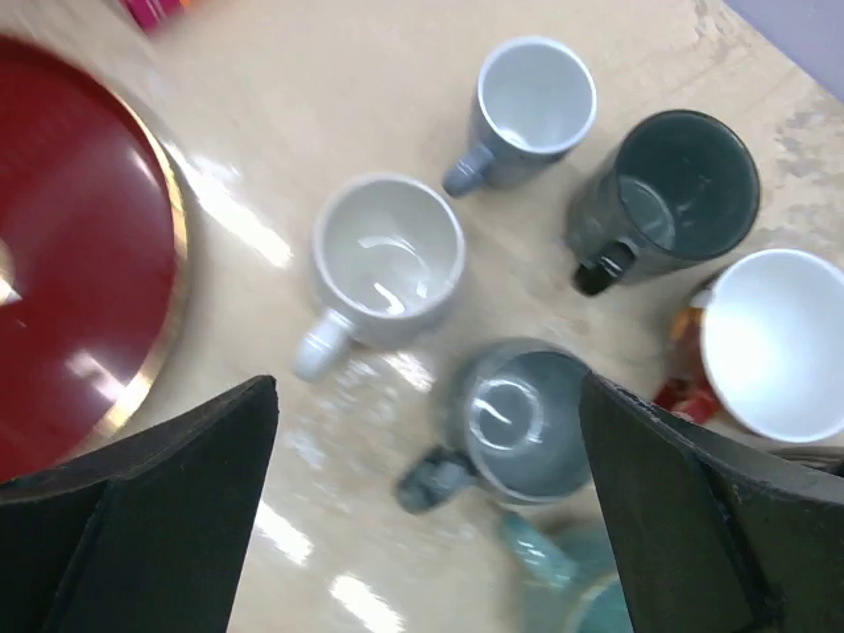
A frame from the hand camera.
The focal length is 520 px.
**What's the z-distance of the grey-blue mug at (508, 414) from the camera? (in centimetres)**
34.5cm.

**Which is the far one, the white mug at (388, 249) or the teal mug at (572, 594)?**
The white mug.

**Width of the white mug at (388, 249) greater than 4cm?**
Yes.

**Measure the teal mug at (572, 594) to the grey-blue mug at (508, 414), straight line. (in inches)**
4.5in.

